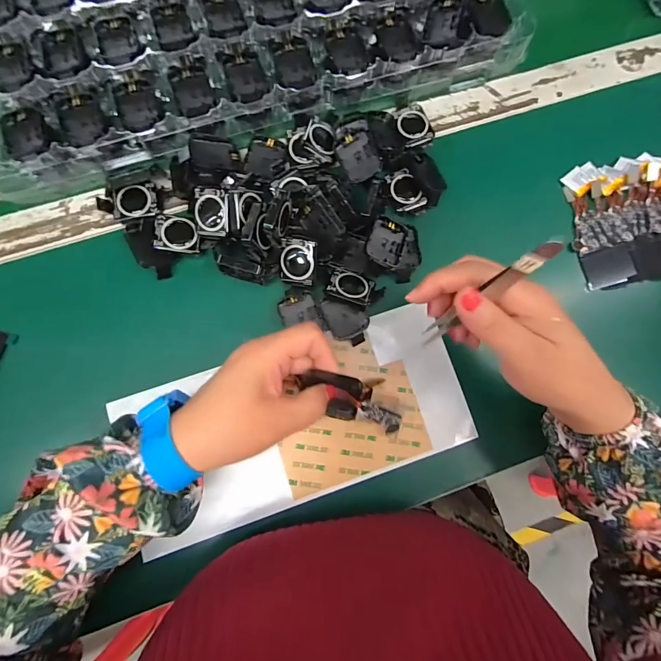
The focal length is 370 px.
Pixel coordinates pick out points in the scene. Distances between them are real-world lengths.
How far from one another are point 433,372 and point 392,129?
0.225m

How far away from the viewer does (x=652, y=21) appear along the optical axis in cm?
39.0

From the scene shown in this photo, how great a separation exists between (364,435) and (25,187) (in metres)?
0.355

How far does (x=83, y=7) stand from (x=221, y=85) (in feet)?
0.457

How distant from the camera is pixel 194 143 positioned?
311 mm

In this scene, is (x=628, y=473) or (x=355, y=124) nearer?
(x=628, y=473)

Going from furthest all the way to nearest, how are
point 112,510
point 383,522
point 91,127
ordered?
point 91,127
point 383,522
point 112,510

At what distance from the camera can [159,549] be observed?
30.1 cm

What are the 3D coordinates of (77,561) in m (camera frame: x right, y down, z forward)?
(-0.145, 0.132, 0.223)

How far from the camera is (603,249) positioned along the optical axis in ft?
1.067

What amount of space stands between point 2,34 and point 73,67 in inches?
2.60

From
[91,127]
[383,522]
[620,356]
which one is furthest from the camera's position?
[620,356]

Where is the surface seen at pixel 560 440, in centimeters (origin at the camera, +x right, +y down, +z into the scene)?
(15.9, 7.6, 25.3)

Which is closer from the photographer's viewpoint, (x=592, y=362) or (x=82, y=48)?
(x=592, y=362)

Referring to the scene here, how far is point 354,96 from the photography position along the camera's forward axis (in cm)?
34.4

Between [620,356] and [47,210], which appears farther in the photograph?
[620,356]

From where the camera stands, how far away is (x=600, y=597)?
0.880 ft

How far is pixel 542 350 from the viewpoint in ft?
0.660

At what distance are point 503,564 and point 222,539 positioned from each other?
21.1 cm

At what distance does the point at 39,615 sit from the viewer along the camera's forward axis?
226mm

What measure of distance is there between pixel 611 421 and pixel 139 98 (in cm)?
42.5

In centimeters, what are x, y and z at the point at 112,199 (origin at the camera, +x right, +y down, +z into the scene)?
(-18.6, -11.3, 32.4)

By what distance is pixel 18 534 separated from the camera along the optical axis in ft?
0.725
